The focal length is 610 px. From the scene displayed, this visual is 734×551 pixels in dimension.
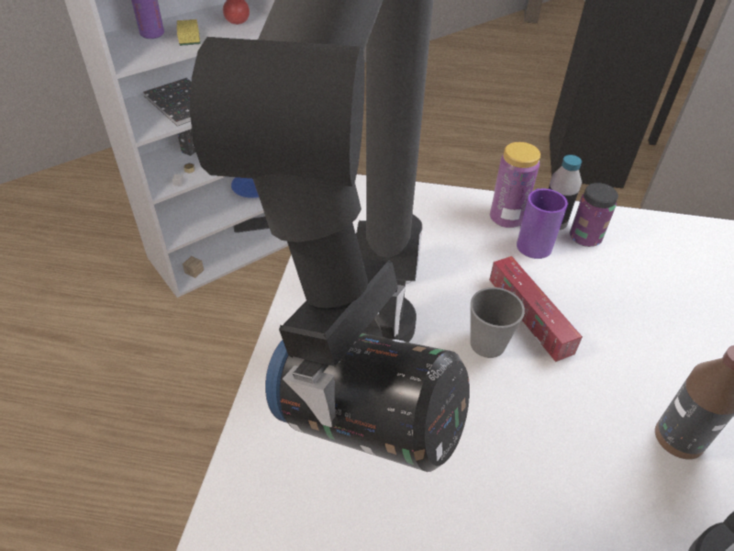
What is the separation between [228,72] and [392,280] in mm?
192

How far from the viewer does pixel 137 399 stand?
1.90 metres

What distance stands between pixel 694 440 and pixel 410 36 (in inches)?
24.49

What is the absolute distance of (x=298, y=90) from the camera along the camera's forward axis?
318 millimetres

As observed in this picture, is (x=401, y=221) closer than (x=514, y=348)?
Yes

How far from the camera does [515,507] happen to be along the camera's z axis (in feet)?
2.53

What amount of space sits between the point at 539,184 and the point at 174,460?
189.6cm

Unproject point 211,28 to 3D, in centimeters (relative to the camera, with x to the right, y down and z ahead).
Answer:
(-46.2, -73.1, 181.5)

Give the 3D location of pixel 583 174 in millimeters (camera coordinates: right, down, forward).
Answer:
(955, -448, 2702)

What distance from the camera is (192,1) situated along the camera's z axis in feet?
6.18

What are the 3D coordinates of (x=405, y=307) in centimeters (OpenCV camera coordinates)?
(6.0, 5.0, 95.8)

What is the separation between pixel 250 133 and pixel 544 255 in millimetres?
853

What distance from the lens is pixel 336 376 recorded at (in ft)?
1.45

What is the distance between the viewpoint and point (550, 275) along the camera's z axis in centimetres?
106.4

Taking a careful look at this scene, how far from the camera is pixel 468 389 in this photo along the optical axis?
46.6 cm

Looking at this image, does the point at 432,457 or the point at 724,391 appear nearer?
the point at 432,457

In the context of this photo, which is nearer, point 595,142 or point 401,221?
point 401,221

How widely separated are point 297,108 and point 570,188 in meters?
0.86

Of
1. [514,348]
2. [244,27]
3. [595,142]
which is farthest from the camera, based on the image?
[595,142]

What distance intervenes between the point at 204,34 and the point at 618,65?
1.55 meters

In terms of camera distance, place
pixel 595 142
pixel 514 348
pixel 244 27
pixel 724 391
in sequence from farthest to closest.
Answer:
pixel 595 142 → pixel 244 27 → pixel 514 348 → pixel 724 391

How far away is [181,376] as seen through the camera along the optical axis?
6.462 ft

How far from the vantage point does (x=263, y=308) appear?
218.2cm
